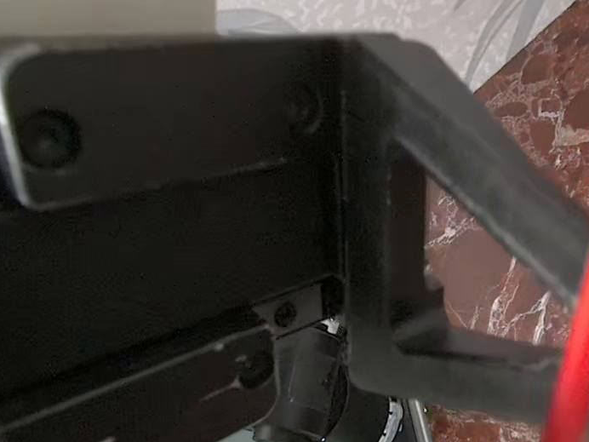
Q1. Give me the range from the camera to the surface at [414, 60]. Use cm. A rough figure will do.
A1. 10 centimeters

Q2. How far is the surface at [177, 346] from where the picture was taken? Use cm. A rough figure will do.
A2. 11 centimeters

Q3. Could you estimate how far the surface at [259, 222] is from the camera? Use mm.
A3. 115 millimeters

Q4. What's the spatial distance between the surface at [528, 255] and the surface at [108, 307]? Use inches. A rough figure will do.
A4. 3 inches

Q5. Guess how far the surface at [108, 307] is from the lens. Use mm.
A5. 103 millimeters

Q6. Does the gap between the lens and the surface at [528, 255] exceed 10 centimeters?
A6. no

